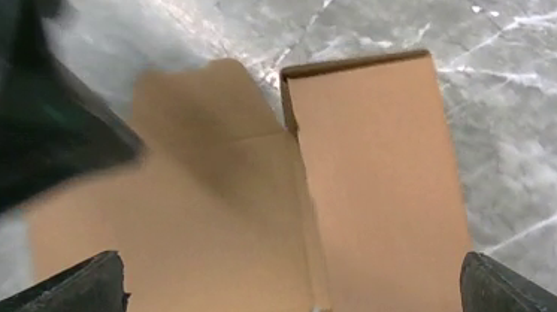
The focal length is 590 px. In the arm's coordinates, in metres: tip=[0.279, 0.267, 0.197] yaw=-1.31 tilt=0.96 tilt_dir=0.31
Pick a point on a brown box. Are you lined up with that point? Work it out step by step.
Brown box: pixel (248, 223)
Where the gripper would land if it went straight down: (313, 259)
Gap right in the image ≈ -0.046 m
Gap up in the image ≈ 0.017 m
Image right, in the arm's axes = (cos(yaw), sin(yaw)) = (cos(-1.31), sin(-1.31)) = (0.258, -0.966)
Image up, in the arm's axes = (-sin(yaw), cos(yaw)) = (0.966, 0.258)
Move = gap right * image right + gap up * image up = -0.046 * (0.258, -0.966) + 0.017 * (0.966, 0.258) = (0.005, 0.049) m
Target = tip + move = (0.279, 0.267) + (0.005, 0.049) = (0.284, 0.316) m
Length of the move = sqrt(0.005^2 + 0.049^2) = 0.049 m
Lined up (within 0.02 m)? 0.049 >= 0.02, so no
